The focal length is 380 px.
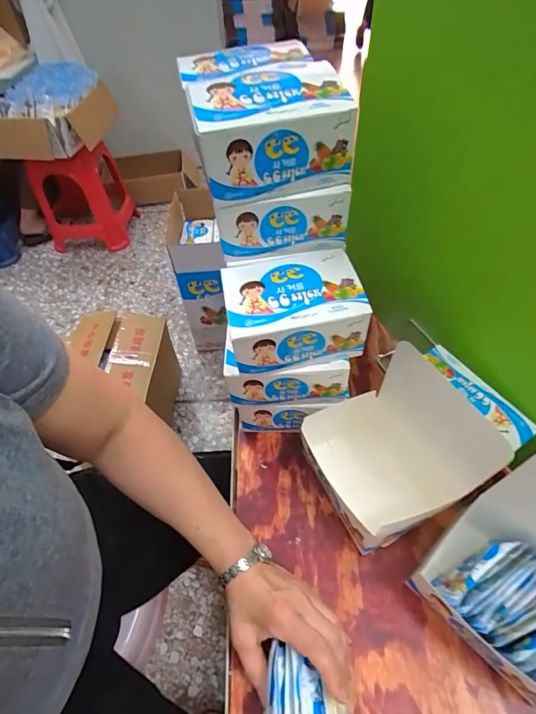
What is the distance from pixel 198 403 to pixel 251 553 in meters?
0.915

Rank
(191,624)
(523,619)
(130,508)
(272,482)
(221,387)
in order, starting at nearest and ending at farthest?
(523,619), (272,482), (130,508), (191,624), (221,387)

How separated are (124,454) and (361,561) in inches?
11.45

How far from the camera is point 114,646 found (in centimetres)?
48.7

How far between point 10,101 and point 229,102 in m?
1.637

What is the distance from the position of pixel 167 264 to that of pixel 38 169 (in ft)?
2.071

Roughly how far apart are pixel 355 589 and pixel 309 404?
210 mm

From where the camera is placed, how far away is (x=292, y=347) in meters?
0.398

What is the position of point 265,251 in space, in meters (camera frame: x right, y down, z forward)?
(-0.003, -0.121, 0.436)

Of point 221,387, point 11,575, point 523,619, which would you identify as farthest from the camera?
point 221,387

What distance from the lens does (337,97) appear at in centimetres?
35.0

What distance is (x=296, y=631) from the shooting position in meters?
0.330

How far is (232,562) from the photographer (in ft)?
1.276

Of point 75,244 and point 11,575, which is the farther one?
point 75,244

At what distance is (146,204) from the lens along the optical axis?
2.022m

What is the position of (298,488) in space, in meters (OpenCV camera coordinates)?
(0.039, 0.168, 0.487)

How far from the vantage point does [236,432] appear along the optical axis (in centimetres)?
54.3

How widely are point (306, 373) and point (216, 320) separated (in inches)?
36.18

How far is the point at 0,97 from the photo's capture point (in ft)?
4.758

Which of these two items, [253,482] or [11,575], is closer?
[11,575]

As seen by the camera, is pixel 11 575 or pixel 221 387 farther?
pixel 221 387

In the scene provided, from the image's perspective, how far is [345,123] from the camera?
0.344 meters

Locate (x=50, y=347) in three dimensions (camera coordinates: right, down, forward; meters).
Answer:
(-0.162, -0.007, 0.284)
